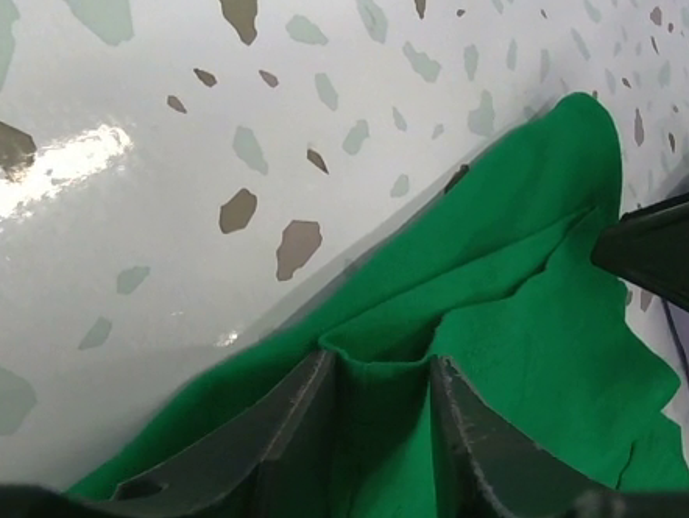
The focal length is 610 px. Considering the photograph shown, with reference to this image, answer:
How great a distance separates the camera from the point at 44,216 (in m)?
0.135

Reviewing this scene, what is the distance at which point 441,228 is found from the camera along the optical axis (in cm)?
20.0

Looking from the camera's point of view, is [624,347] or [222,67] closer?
[222,67]

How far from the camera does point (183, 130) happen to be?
15.6 centimetres

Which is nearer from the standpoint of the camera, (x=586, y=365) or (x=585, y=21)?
(x=586, y=365)

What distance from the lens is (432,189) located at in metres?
0.213

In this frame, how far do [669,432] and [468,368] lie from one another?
17.7 centimetres

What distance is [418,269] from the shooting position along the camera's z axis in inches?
7.44

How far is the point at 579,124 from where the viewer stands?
9.59 inches

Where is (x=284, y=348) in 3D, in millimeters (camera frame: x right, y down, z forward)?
(-15, 23, 159)

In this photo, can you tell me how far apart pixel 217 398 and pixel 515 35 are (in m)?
0.198

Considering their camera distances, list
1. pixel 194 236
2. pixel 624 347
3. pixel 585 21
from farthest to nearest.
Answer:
pixel 585 21
pixel 624 347
pixel 194 236

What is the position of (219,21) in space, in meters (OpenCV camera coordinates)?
(-0.033, -0.063, 0.165)

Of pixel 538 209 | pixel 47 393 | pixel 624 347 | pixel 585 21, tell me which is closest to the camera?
pixel 47 393

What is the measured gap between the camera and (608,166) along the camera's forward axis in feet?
0.817

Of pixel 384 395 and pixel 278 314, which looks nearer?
pixel 384 395

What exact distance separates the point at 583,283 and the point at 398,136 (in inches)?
3.87

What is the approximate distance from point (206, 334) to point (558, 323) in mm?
135

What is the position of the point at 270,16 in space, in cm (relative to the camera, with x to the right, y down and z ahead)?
(-2.1, -6.9, 17.6)

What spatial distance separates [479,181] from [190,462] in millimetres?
160

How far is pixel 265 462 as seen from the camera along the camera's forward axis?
0.084 meters

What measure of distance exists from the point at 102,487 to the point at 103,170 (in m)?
0.068

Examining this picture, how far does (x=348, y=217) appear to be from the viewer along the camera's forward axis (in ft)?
0.615
